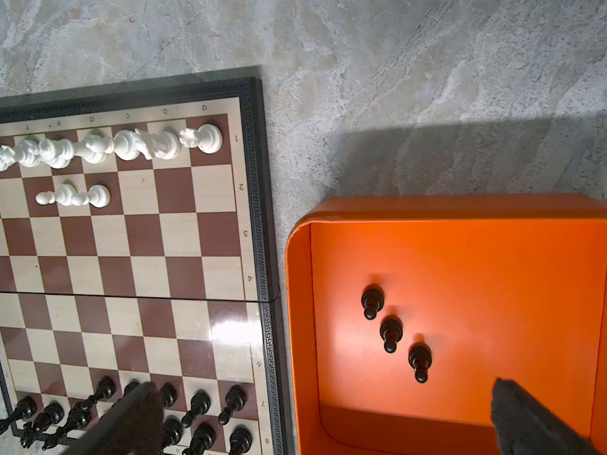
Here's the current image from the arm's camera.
how far left-right is the board at (x=128, y=291) relative to the hand
[A] 15 centimeters to the left
[B] 15 centimeters to the right
A

Give the along-axis distance from the fingertip plane to the orange tray at (x=534, y=286).
[A] 36 centimeters
[B] 16 centimeters
[C] 24 centimeters
[D] 11 centimeters
D

How far is the board at (x=128, y=291) beyond where the jaws currently end, along the gripper axis?
[A] 36 centimeters
[B] 15 centimeters
[C] 23 centimeters
B

Measured only along the gripper's pointing direction, how far away from the fingertips is the black pawn at (x=25, y=408)?
[A] 29 centimeters
[B] 7 centimeters
[C] 14 centimeters
[D] 3 centimeters
C

so is the black pawn at (x=25, y=408) left of the tool tip or what
[A] No
[B] Yes
B

Is the gripper to the left of the orange tray at (x=534, y=286) in the image?
[A] No
[B] Yes
B

